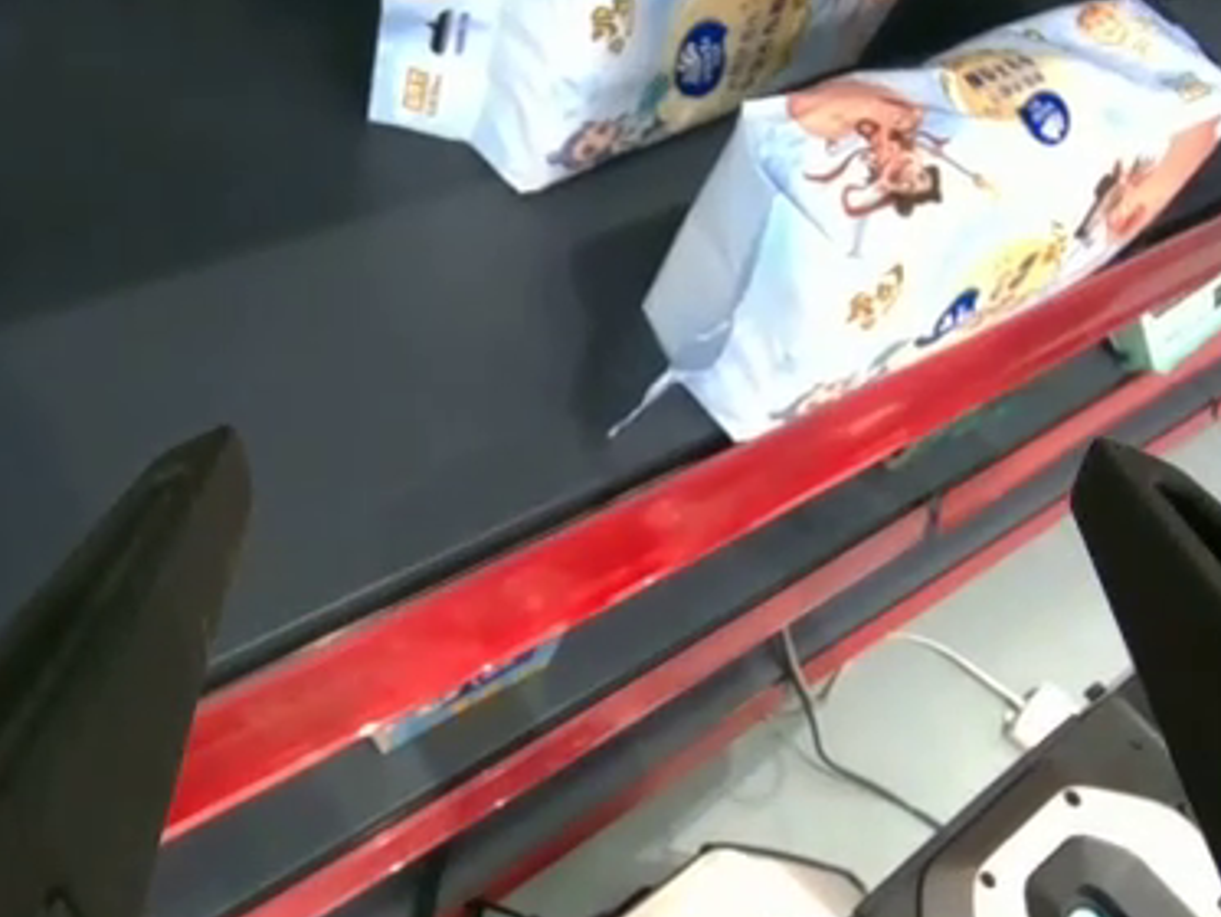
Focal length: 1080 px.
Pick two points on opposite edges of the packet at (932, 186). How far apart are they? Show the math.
Physical span ≈ 22.9 cm
Edges: (649, 318), (1207, 60)
Span in the image = √((1207 − 649)² + (318 − 60)²) = 615 px
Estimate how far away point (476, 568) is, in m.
0.354
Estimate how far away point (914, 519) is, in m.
0.949
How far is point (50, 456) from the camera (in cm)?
33.7
